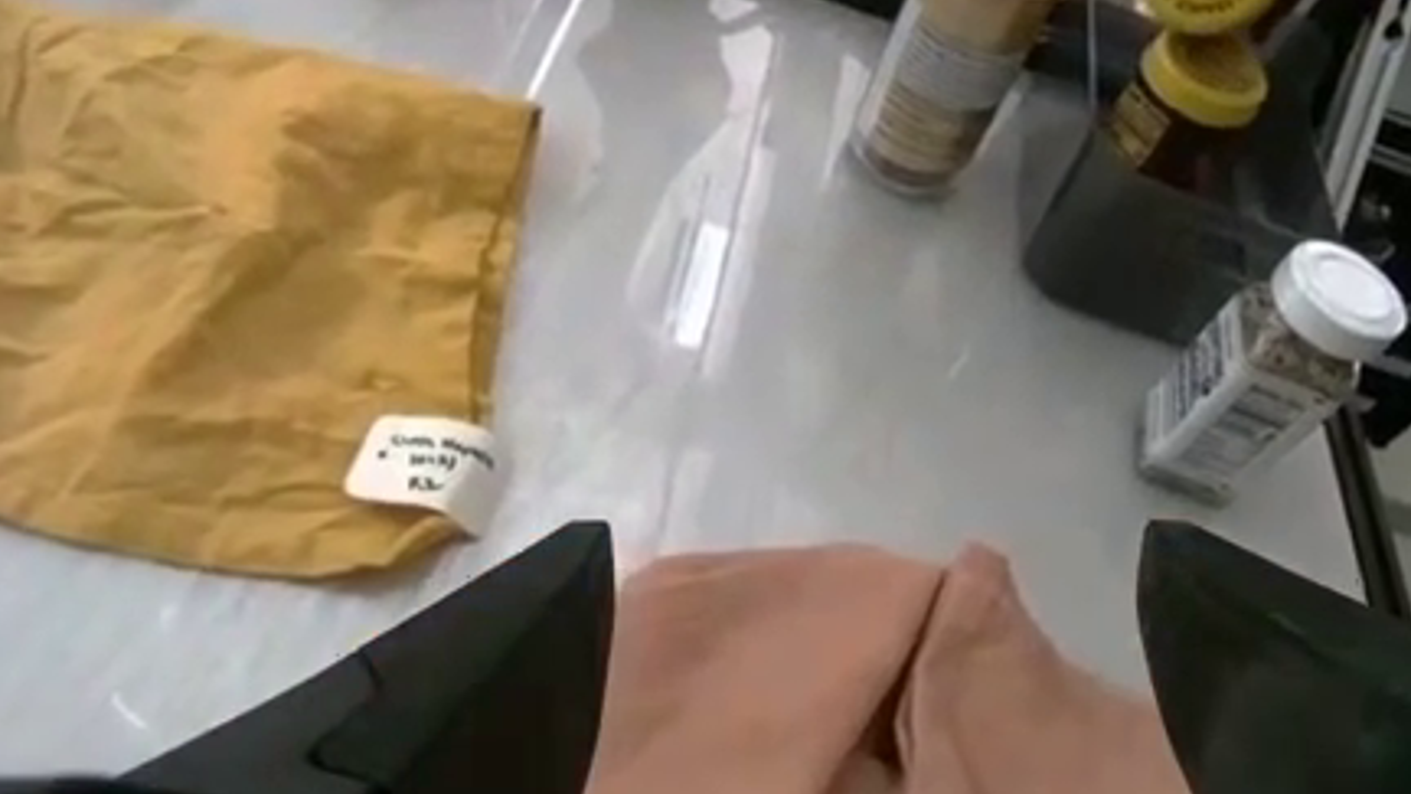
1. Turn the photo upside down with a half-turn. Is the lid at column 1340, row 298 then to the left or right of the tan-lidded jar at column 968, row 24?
Left
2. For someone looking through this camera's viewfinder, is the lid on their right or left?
Right
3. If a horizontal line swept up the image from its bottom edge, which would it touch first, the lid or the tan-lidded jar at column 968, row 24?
The lid
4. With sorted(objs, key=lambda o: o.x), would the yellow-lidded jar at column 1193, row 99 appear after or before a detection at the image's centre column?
After
